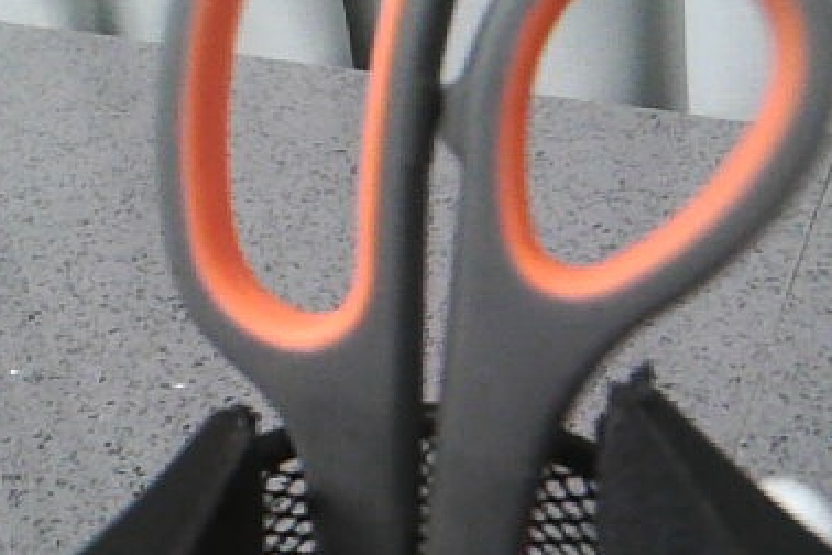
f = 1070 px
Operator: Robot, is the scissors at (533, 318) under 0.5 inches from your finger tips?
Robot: No.
